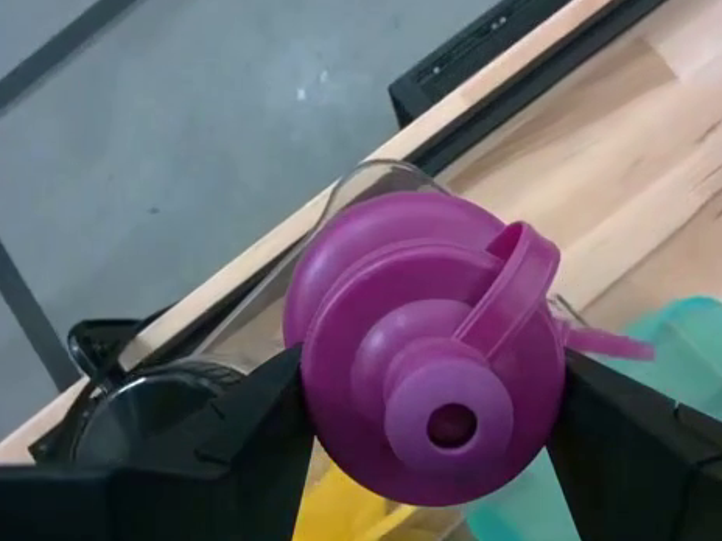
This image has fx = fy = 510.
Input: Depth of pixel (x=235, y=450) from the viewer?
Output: approximately 61 mm
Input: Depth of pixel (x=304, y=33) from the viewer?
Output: approximately 1300 mm
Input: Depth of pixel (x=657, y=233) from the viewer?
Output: approximately 332 mm
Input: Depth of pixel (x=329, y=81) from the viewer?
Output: approximately 1276 mm
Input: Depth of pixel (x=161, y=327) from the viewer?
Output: approximately 381 mm
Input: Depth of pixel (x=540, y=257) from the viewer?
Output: approximately 81 mm
